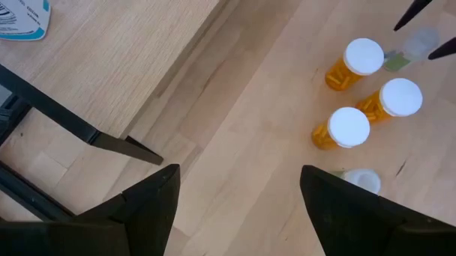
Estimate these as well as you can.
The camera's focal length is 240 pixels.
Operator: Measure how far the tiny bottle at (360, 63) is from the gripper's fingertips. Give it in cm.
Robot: 24.7
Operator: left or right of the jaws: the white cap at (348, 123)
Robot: right
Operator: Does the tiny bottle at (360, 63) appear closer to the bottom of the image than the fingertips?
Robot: no
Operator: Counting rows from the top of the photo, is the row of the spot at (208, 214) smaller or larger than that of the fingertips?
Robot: larger
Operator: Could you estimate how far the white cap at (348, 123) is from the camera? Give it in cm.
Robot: 26.2
